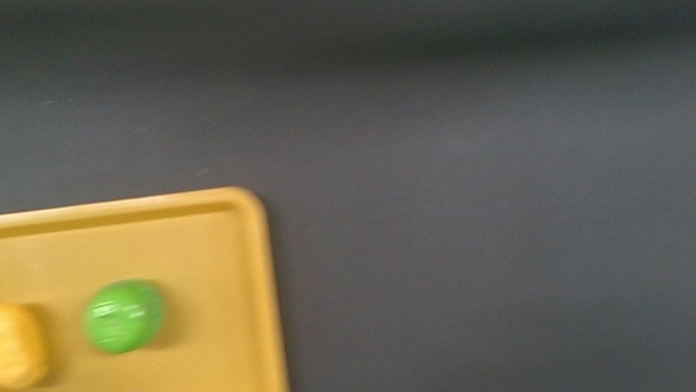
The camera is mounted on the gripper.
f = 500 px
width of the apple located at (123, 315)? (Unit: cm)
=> About 8.1 centimetres.
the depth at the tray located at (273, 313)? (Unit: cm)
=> About 54.1 centimetres.
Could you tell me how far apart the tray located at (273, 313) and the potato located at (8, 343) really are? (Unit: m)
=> About 0.265 metres.
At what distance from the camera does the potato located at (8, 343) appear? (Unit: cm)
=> About 48.6 centimetres.
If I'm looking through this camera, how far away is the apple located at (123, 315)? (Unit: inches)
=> About 19.4 inches.
